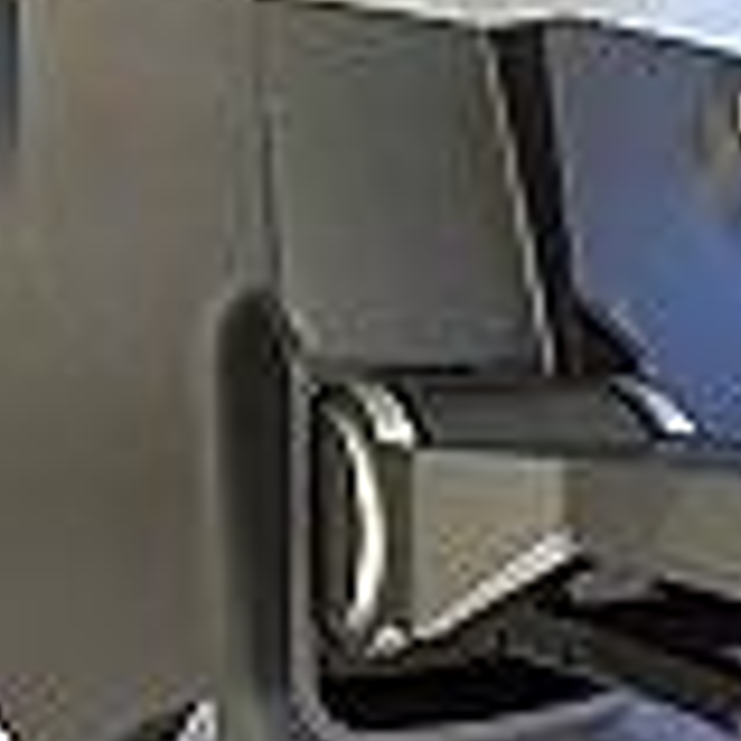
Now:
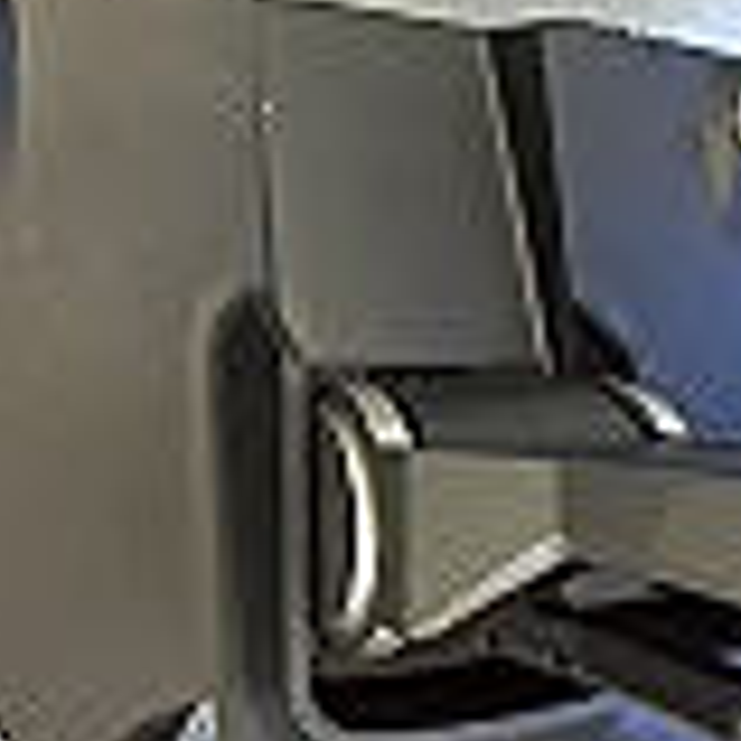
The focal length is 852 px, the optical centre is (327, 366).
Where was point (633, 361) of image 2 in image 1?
[641, 360]
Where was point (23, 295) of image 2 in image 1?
[29, 294]
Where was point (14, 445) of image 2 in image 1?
[20, 444]
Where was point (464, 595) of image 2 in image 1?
[466, 595]
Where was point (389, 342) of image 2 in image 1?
[393, 341]
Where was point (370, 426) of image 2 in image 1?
[378, 426]
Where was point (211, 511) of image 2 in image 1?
[217, 510]
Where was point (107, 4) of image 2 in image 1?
[112, 4]
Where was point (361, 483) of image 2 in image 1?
[367, 482]
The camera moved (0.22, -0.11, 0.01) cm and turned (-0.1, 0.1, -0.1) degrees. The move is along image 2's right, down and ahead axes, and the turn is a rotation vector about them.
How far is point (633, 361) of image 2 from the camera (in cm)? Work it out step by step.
In image 1: (641, 360)
Lens distortion: small
Corrected for the turn = (641, 360) rotated by (0.1, -0.1, 0.1) degrees = (639, 359)
Parallax in x = 639 − 633 = 6 px, too small to triangulate
Depth ≈ 51.5 cm
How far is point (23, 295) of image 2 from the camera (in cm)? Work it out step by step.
In image 1: (29, 294)
Lens distortion: small
Corrected for the turn = (29, 294) rotated by (0.1, -0.1, 0.1) degrees = (27, 292)
Parallax in x = 27 − 23 = 4 px, too small to triangulate
Depth ≈ 40.0 cm
